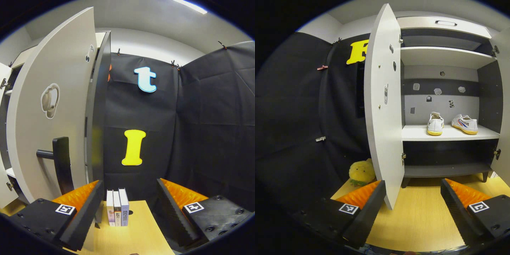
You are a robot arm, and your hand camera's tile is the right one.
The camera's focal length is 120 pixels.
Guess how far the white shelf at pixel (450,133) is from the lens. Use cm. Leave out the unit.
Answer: 43.5
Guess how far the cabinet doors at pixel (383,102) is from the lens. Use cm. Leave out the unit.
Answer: 24.8
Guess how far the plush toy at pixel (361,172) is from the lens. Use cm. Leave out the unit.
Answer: 58.7
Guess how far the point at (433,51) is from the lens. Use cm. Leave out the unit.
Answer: 37.9
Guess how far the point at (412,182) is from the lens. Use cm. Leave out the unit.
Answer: 54.8
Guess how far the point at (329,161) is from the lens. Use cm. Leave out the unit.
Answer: 97.2
